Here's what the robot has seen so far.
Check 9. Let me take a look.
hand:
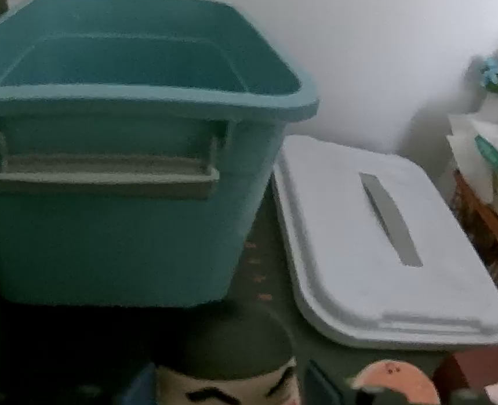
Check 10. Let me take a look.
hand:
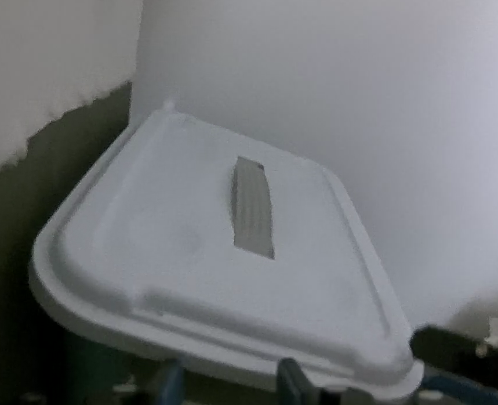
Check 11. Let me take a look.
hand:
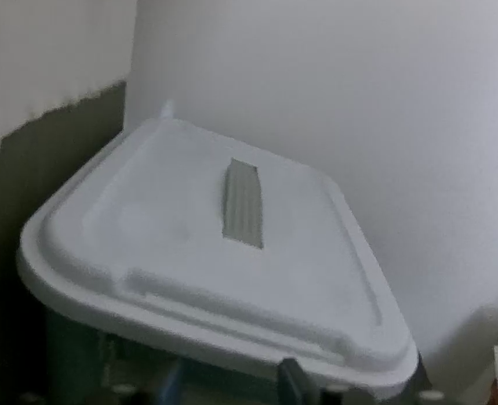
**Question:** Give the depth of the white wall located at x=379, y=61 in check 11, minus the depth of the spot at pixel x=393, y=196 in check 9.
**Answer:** 8.9 in

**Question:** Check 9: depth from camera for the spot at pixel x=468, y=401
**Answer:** about 3.2 in

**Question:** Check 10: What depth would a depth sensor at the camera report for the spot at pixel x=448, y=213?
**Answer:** about 30.0 in

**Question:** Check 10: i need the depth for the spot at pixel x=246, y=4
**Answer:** about 24.4 in

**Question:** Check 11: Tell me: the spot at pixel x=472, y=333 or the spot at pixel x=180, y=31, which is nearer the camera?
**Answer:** the spot at pixel x=180, y=31

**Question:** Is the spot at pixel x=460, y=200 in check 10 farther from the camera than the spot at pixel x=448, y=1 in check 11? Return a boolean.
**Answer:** true

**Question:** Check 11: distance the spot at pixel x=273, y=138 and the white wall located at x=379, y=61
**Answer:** about 8.5 in

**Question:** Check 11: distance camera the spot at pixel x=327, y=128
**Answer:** about 26.5 in

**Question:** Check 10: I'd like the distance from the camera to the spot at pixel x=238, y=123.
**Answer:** about 27.2 in

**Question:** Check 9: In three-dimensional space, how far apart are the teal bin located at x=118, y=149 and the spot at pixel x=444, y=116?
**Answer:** about 19.1 in

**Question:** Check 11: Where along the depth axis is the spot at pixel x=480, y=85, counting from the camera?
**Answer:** about 25.1 in

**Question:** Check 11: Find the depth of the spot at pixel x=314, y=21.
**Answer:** about 24.4 in

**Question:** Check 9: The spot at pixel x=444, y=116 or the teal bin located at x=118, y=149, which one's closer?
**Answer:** the teal bin located at x=118, y=149

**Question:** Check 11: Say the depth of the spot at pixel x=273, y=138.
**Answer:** about 26.8 in

